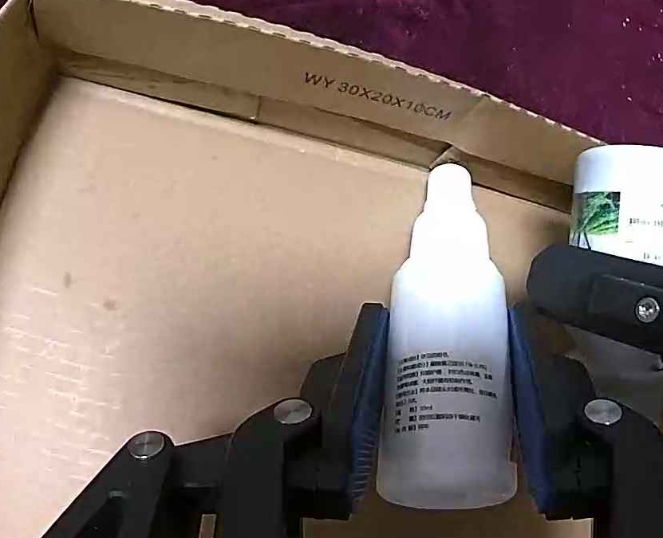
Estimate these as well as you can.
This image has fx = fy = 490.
The white dropper bottle seen at 447,359 is at a depth of 0.101 m.
The 3D distance between the open box seen at 139,232 and the white dropper bottle seen at 447,359 comes to 0.083 m.
Seen from the camera, the open box seen at 139,232 lies at a depth of 0.122 m.
The range from the camera to pixel 504,465 is 0.098 m.
